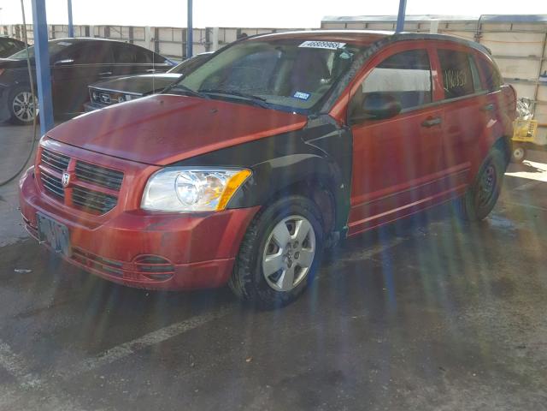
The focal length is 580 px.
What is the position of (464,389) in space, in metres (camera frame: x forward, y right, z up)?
(2.80, 0.92, -0.89)

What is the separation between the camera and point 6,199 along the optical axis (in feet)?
18.7

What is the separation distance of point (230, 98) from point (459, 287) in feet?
6.79

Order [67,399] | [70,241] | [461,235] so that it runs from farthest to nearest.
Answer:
[461,235]
[70,241]
[67,399]

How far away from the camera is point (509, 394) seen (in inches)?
109

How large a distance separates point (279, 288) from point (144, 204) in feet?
3.25

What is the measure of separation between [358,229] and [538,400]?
1.66m

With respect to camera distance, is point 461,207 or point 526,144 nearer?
point 461,207

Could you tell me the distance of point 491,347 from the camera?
3219 millimetres

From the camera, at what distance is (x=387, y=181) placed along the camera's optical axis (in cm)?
414

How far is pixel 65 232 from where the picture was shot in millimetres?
3213

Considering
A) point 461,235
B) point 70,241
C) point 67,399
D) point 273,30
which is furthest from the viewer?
point 273,30

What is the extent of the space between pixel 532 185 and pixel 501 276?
3.66 meters

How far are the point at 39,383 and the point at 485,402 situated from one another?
209 cm

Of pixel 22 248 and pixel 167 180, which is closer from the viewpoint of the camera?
pixel 167 180

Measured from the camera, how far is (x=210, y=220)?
9.89 feet

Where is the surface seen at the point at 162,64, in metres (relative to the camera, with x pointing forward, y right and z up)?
(10.91, -2.09, 2.65)

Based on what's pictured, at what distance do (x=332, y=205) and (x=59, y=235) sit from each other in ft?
5.49

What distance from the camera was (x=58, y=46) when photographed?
10102mm

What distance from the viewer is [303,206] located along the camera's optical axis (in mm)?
3486

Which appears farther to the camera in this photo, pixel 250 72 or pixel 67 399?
pixel 250 72

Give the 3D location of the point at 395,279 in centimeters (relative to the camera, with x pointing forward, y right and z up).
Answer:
(414, 87, -53)

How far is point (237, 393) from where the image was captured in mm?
2697
